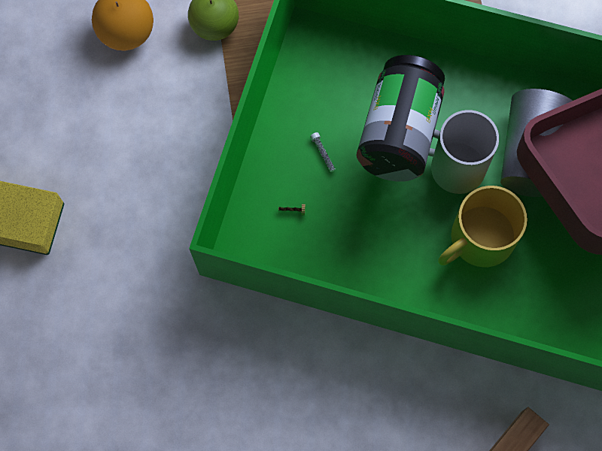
Question: Is the mug near (486, 226) out past 2 metres from the camera?
Answer: no

Question: How far does the camera sit from the jar near (402, 119)?
Answer: approximately 1.25 metres

Question: Quick check: how far is the spot at (454, 223) from the mug near (486, 226)?
Answer: approximately 0.05 metres

Question: Quick one: depth of the bolt near (322, 150)?
Answer: approximately 1.40 metres

Question: How far does the camera sit from the spot at (356, 186)?
Answer: approximately 1.40 metres

Question: Does the spot at (366, 242) sit beyond the 1 metre mark from the camera?
Answer: yes

Question: Kindly provide the distance between the bolt near (322, 150) and the jar near (402, 119).
Answer: approximately 0.18 metres

Question: Need depth of the spot at (434, 112) from the camera.
Answer: approximately 1.27 metres

